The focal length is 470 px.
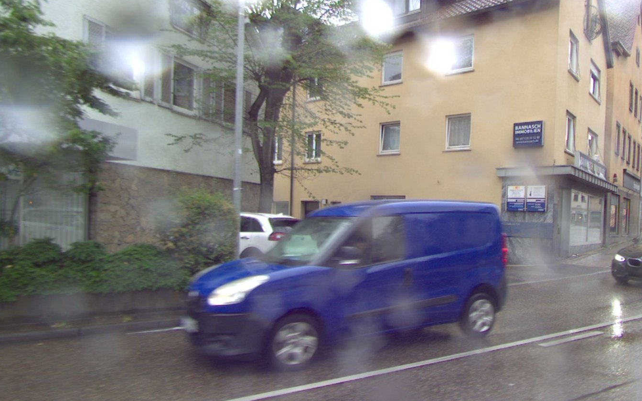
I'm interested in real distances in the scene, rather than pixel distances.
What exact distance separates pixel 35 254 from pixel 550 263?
44.4 feet

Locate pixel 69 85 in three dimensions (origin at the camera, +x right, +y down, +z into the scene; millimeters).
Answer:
(-3468, -1531, 6929)

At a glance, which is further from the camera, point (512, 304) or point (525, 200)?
point (525, 200)

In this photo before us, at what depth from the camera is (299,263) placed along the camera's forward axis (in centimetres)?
543

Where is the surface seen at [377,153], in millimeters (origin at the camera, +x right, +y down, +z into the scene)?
(2440, -1923, 20005)

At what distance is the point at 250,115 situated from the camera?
1492cm

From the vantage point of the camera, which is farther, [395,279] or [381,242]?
[381,242]

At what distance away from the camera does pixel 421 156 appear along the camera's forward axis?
1854 cm

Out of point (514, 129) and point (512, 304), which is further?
point (514, 129)

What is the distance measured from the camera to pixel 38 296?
268 inches

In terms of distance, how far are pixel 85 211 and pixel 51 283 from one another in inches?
200

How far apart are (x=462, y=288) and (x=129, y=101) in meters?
9.75

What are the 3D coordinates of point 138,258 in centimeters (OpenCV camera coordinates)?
(-277, 87, 743)

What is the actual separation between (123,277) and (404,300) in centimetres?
431

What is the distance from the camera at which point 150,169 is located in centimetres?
1298

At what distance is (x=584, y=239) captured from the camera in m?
18.9

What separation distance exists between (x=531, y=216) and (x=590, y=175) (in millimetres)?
3798

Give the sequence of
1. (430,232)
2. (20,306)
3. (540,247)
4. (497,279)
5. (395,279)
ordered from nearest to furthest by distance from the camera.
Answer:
(395,279) → (430,232) → (497,279) → (20,306) → (540,247)

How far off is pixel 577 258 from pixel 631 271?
425cm

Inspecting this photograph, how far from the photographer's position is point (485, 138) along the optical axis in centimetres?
1677

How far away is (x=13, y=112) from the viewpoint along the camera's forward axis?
7536mm

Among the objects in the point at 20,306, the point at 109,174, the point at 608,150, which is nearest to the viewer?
the point at 20,306

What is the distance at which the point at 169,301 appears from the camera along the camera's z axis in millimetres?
7542
